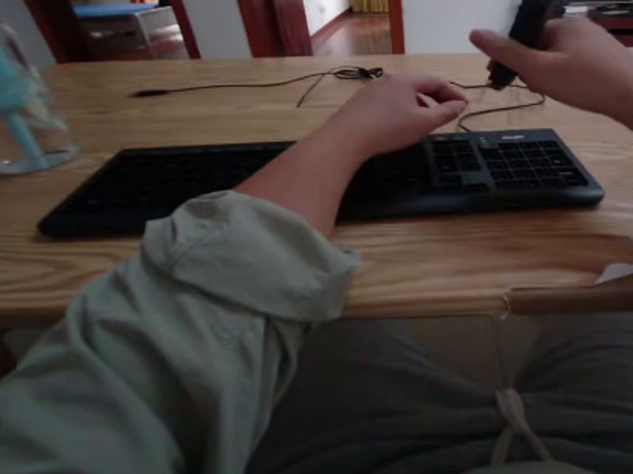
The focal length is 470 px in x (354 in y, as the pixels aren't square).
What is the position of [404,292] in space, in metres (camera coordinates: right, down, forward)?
(0.055, 0.043, 0.301)

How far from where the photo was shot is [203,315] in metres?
0.251

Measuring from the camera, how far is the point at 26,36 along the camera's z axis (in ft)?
8.980

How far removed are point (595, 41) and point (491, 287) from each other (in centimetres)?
21.8

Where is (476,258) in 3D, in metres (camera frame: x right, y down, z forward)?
(0.106, 0.020, 0.313)

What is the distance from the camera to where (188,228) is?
261mm

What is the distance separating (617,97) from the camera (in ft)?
0.730

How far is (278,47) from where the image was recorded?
2.871 m

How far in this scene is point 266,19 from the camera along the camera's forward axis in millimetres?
2628

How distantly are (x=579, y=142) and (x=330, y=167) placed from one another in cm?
26.2

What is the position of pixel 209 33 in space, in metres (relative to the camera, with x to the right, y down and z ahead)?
(-0.642, -1.553, 2.672)

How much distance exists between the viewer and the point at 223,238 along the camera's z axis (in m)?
0.256

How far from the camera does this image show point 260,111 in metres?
0.609

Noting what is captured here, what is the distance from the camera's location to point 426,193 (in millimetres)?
366
